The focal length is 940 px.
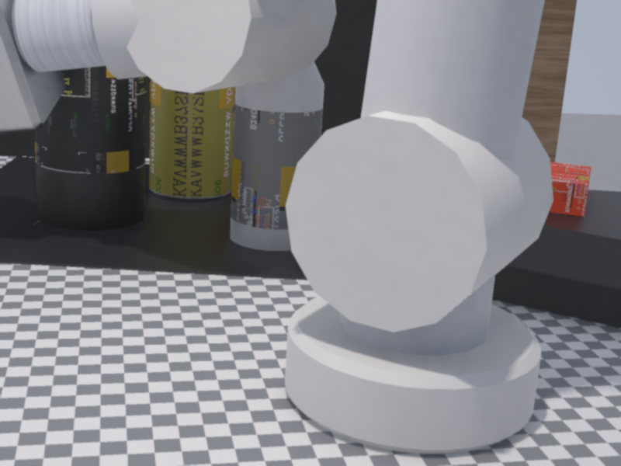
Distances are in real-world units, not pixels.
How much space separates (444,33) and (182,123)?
15.22 inches

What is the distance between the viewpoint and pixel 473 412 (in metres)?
0.380

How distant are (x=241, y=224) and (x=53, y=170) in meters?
0.133

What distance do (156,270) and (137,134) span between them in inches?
4.67

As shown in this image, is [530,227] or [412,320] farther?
[530,227]

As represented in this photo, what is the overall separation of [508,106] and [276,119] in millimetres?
254

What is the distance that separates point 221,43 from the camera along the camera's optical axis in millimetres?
486

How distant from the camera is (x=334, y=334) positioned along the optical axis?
16.16 inches

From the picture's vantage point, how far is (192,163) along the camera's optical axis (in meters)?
0.722

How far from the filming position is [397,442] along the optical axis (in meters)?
0.381

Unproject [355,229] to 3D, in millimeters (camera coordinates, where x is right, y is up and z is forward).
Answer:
(18, 1, 376)

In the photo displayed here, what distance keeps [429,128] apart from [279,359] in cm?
16.2

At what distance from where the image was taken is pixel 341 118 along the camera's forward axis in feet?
3.811

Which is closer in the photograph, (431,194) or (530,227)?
(431,194)

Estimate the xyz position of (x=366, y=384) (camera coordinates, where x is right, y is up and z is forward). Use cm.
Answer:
(2.3, -6.1, 37.8)

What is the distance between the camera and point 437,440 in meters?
0.380

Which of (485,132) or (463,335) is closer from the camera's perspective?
(485,132)

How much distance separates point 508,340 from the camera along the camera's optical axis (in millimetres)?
416

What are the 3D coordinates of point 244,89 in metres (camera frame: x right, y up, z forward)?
(-0.043, 0.093, 0.608)

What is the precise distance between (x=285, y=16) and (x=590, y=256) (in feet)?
0.786

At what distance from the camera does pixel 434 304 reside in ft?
1.203
